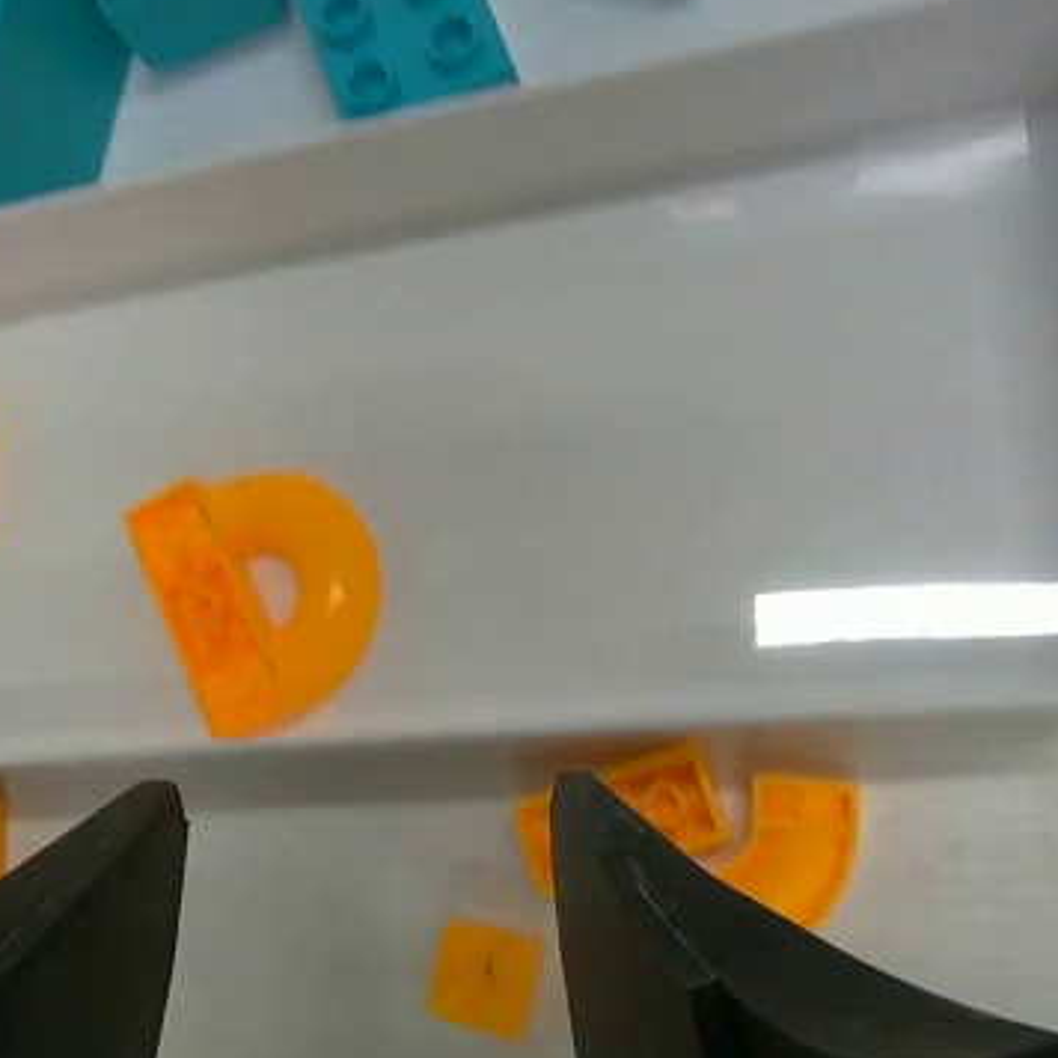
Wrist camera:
I'm about to grab the small orange square. How wide is it?

17 mm

depth from camera for the small orange square

190 mm

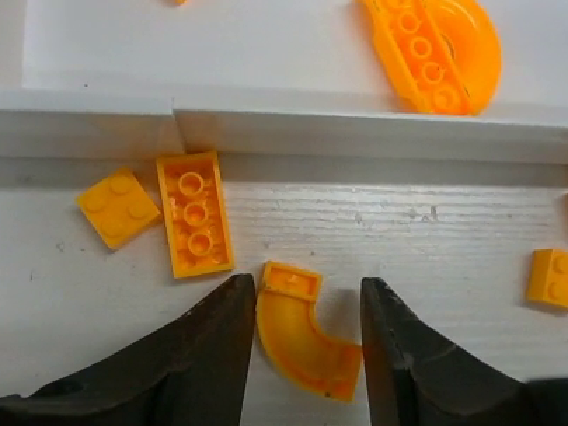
I'm about to grab the small square. How wide is it?

16 mm

depth from camera for the curved orange lego

154 mm

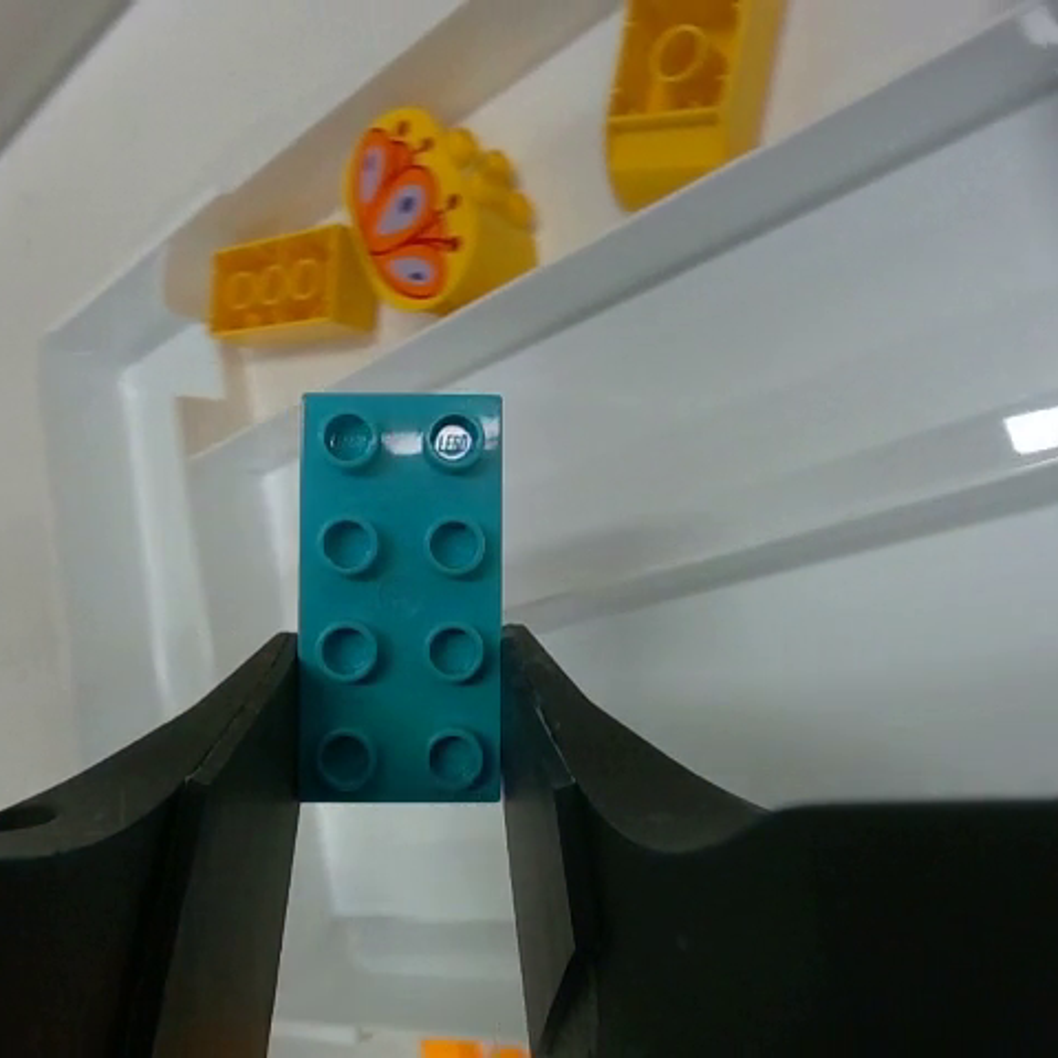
I'm about to grab the long teal brick. How wide is it?

30 mm

depth from camera for the long teal brick

132 mm

